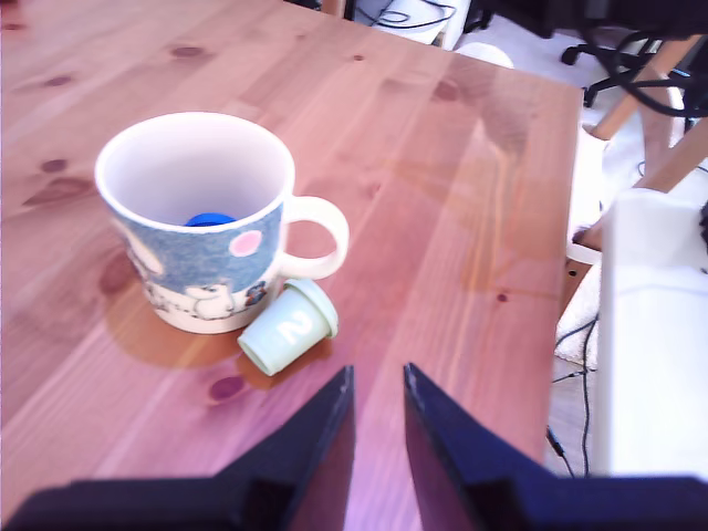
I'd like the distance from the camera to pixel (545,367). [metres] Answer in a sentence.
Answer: Pixel (545,367) lies at roughly 0.271 m from the camera.
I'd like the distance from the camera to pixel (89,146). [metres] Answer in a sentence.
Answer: Pixel (89,146) lies at roughly 0.340 m from the camera.
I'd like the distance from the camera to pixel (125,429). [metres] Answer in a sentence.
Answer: Pixel (125,429) lies at roughly 0.220 m from the camera.
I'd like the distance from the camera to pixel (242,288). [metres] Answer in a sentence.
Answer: Pixel (242,288) lies at roughly 0.234 m from the camera.
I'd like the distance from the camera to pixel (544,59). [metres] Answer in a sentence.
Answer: Pixel (544,59) lies at roughly 2.262 m from the camera.
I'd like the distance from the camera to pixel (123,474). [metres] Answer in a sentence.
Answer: Pixel (123,474) lies at roughly 0.208 m from the camera.
